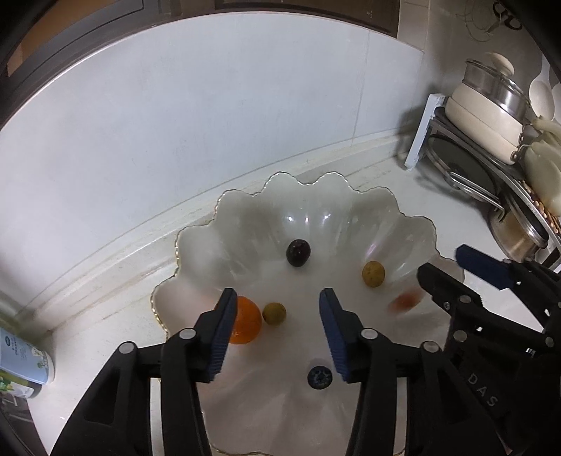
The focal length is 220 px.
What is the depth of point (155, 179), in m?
0.184
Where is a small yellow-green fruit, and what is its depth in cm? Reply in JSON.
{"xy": [274, 313], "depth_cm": 18.6}
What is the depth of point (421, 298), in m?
0.183
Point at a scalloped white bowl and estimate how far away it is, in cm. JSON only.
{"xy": [245, 218], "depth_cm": 22.5}
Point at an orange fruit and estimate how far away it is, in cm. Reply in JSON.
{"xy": [247, 324], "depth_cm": 17.4}
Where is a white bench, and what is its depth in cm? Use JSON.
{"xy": [403, 189], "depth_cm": 32.9}
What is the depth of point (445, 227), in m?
0.280
